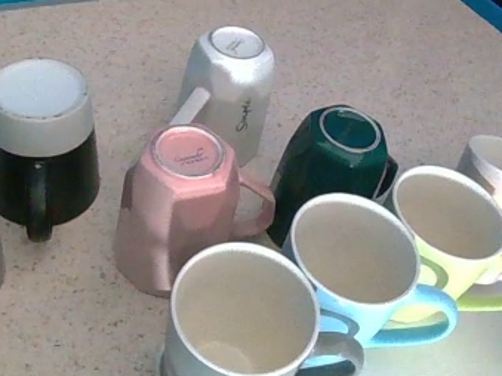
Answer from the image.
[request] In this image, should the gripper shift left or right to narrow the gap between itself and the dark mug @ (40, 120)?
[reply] Left.
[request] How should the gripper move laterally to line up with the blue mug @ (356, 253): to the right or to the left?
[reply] Right.
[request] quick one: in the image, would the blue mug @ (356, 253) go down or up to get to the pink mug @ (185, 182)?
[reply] Up.
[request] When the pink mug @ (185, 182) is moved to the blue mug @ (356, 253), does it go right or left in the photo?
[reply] Right.
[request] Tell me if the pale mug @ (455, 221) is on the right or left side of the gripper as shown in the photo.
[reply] Right.
